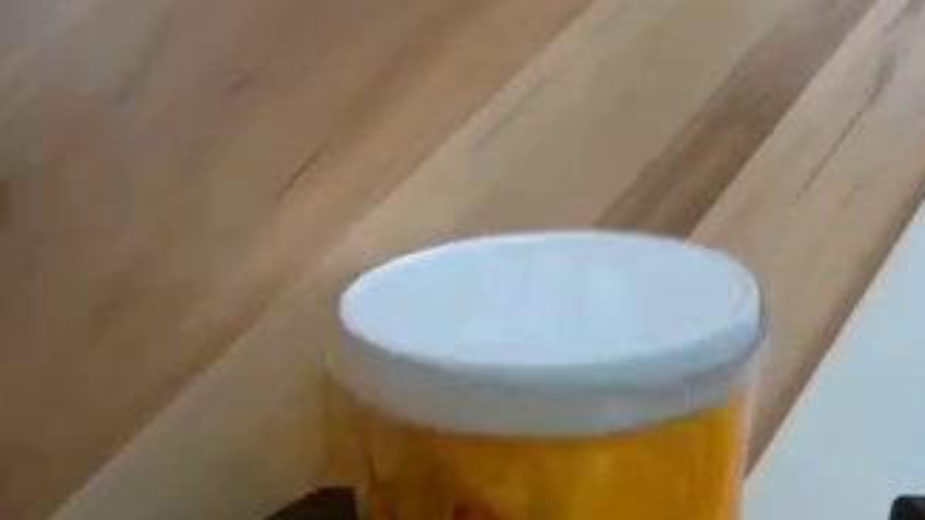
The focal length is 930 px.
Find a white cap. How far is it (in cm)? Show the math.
Pixel: (549, 332)
Edge pixels: (341, 334), (760, 334)
Size in the image = 760 - 341 = 419 px
True size ≈ 4.3 cm
Distance = focal length × true size / size in the image = 930 × 4.3 / 419 = 9.5 cm
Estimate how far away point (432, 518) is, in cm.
9.1
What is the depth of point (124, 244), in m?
0.090
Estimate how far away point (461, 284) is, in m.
0.104
